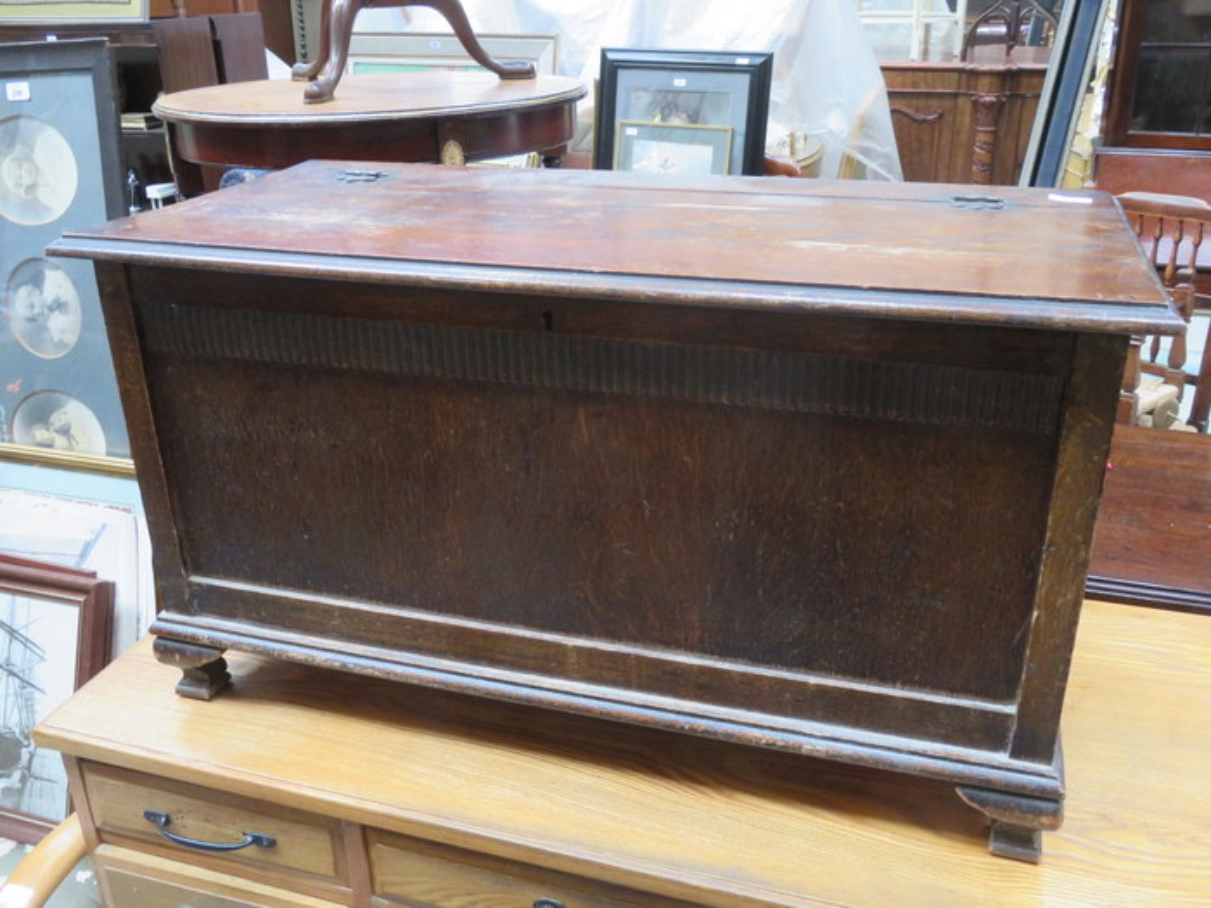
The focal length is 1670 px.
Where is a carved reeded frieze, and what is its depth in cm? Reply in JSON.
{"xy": [615, 369], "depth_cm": 138.1}
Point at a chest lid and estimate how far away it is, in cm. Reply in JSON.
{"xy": [675, 239], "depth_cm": 144.2}
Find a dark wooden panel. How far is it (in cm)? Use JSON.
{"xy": [613, 486], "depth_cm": 143.0}
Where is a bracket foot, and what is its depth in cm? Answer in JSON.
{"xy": [1016, 820], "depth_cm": 140.8}
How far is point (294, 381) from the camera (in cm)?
148.8
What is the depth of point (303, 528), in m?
1.55
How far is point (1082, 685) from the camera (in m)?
1.62
